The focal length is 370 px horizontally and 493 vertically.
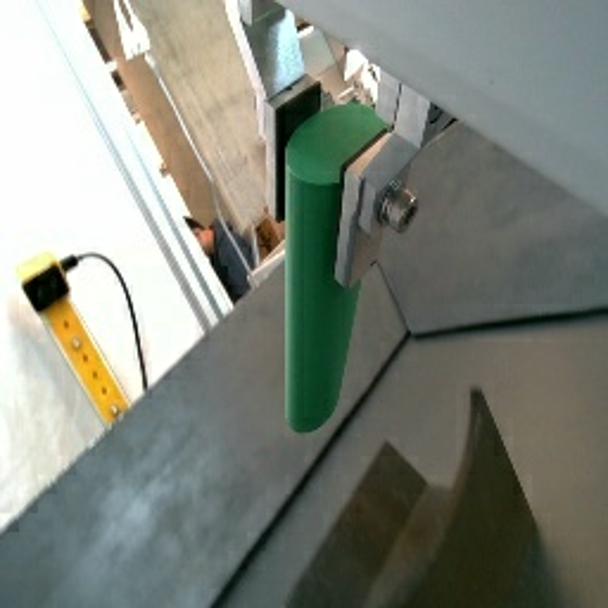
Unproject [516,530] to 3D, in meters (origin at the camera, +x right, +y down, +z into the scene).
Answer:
(0.127, 0.097, 0.213)

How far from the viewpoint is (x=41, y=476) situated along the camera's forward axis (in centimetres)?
47.0

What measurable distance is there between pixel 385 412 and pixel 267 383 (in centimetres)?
14.6

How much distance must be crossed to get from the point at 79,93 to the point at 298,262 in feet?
1.815

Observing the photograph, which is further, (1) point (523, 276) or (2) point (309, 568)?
(1) point (523, 276)

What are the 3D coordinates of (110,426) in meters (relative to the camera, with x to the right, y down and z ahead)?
(-0.222, 0.107, 0.440)

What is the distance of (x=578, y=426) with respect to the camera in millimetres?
250

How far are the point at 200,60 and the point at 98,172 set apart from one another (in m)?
2.897

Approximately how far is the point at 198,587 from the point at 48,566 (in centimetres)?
15.0

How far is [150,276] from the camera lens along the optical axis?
0.564 m

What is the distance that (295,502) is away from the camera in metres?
0.392

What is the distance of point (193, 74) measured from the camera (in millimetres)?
2996

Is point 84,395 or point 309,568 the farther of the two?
point 84,395

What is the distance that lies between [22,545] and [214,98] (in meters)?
3.103

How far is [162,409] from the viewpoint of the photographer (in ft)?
1.466

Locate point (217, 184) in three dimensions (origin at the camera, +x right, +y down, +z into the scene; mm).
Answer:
(-645, -746, 3011)

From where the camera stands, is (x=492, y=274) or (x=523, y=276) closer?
(x=523, y=276)

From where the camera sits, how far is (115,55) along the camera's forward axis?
3.709 metres

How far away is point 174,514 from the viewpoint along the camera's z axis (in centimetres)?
38.0

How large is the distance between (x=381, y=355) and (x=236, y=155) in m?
2.866

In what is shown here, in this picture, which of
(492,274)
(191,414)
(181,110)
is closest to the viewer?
(492,274)

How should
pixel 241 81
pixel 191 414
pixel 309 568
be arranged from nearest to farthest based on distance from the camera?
pixel 309 568 → pixel 191 414 → pixel 241 81

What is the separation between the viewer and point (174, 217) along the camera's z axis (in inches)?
22.22
